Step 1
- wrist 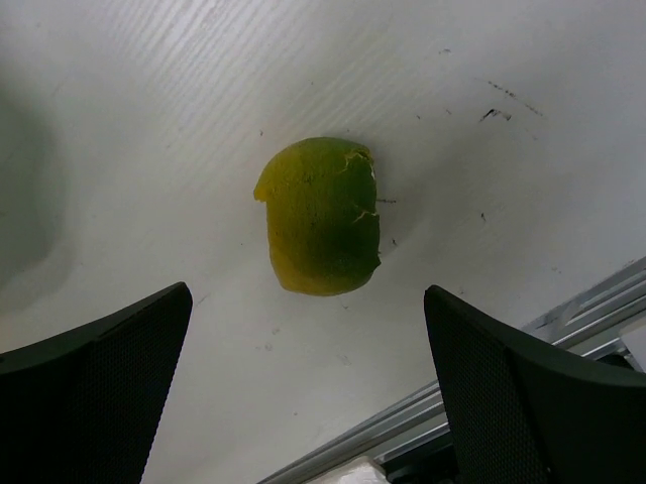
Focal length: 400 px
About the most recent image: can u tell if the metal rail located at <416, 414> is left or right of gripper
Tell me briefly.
Confirmed: right.

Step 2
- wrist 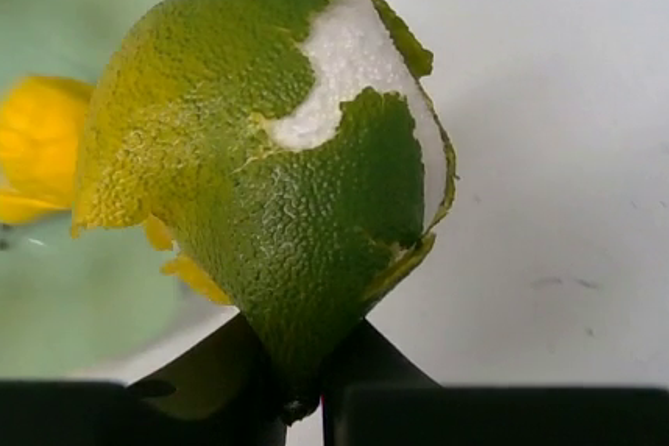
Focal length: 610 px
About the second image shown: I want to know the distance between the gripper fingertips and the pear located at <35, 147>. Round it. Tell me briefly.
approx 18 cm

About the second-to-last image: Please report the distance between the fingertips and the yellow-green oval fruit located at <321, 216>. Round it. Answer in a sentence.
The gap is 3 cm.

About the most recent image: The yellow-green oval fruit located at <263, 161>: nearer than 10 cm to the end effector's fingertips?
yep

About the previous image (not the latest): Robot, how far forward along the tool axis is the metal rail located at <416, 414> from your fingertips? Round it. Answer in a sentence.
It's 1 cm.

